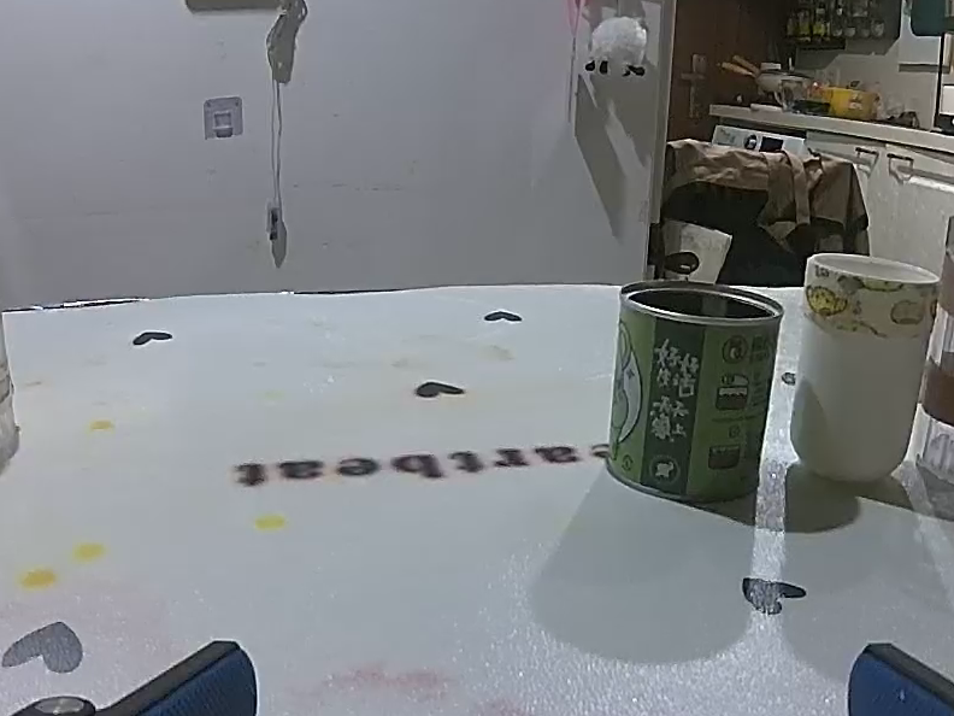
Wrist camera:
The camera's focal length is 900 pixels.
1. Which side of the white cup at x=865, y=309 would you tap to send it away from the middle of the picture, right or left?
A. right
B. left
B
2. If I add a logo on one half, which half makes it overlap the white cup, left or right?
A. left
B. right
B
